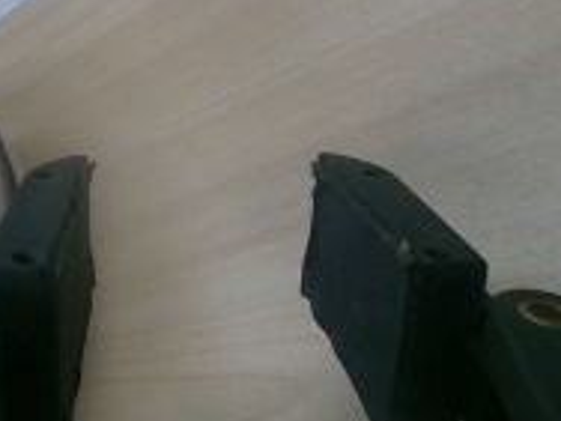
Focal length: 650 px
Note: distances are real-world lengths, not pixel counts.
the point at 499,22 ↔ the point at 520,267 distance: 2.0 inches.
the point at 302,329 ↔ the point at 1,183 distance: 3.2 inches.
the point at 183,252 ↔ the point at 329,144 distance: 1.8 inches.
